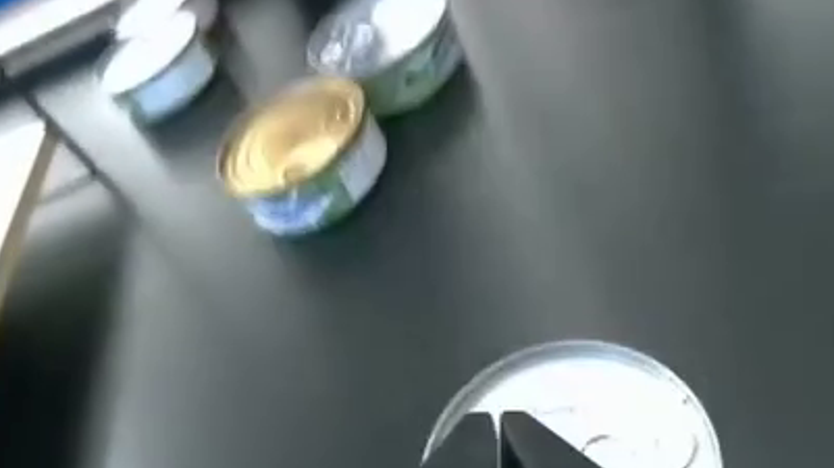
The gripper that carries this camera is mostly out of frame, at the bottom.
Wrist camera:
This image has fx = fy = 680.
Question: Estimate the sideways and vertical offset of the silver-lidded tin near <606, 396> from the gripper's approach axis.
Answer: You'd move 3.8cm to the right and 3.2cm down.

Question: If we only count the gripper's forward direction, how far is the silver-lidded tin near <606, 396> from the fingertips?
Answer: Approximately 8.5cm.

